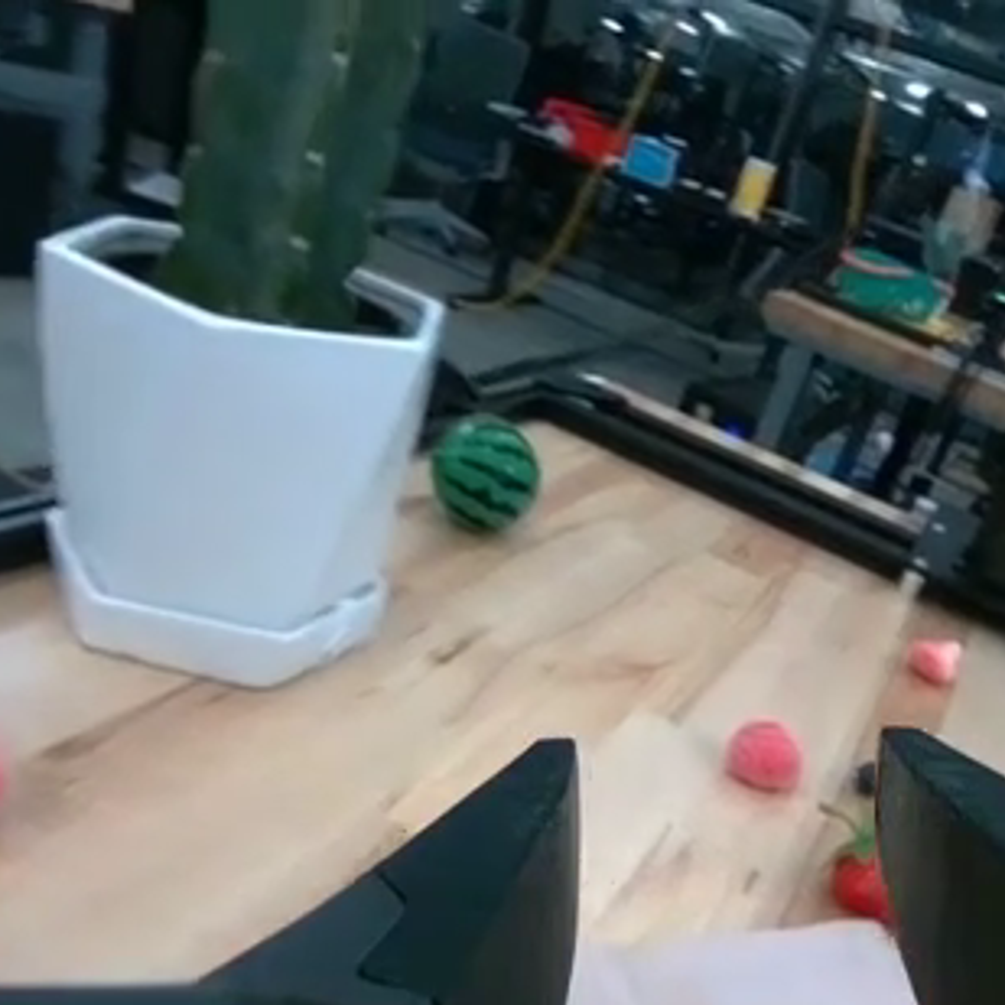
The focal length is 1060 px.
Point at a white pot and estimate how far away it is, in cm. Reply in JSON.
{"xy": [235, 424], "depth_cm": 34.7}
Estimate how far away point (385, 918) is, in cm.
6.7
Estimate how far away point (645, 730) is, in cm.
46.8
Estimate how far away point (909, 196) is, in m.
3.339
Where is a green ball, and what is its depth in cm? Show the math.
Pixel: (489, 473)
Edges: (445, 435), (521, 511)
Size in the image = sqrt((521 - 445)^2 + (511 - 435)^2) = 107 px
Real size ≈ 5.9 cm
Depth = focal length * real size / size in the image = 1060 * 5.9 / 107 = 58.4 cm
